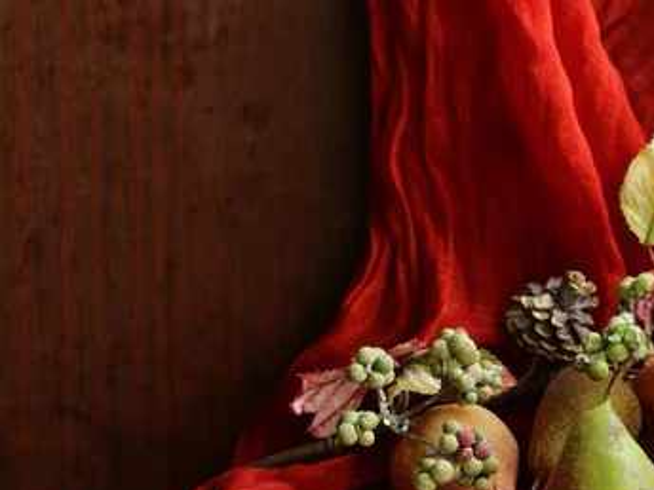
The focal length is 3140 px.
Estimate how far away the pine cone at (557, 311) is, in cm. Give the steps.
Opposite edges: (504, 317), (594, 318)
True span ≈ 4.7 cm
Span in the image = √((594 − 504)² + (318 − 317)²) = 90 px
Distance from the camera = focal length × true span ÷ span in the image = 3140 × 4.7 ÷ 90 = 164.0 cm
